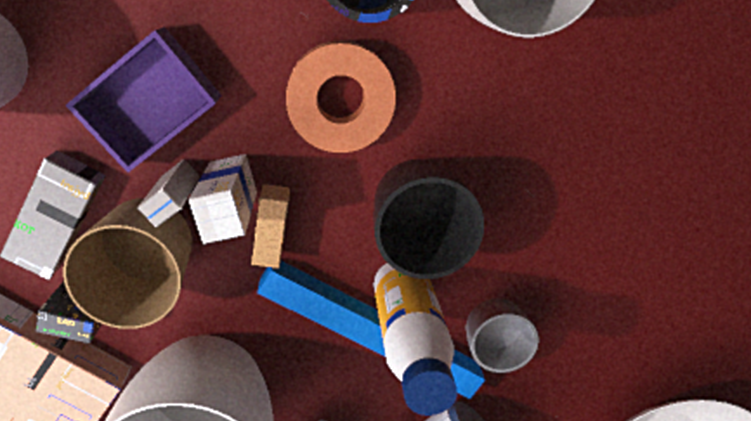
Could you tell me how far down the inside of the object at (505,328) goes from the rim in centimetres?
2.5
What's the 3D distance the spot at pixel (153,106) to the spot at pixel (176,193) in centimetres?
7.1
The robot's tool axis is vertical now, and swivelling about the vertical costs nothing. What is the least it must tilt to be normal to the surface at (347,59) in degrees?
0
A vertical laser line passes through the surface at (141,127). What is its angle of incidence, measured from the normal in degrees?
0
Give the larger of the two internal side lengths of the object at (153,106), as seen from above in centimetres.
7.0
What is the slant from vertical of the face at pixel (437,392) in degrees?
90
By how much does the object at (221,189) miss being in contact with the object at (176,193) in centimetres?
1.0
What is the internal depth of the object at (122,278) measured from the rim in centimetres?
5.8
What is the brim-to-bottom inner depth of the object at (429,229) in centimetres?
5.3
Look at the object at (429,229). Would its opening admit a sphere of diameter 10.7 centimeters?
No.
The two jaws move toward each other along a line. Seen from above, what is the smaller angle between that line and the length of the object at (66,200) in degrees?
59
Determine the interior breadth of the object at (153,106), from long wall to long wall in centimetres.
5.0
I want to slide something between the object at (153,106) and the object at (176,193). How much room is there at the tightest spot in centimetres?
1.8
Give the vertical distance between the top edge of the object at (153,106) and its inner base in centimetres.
2.4
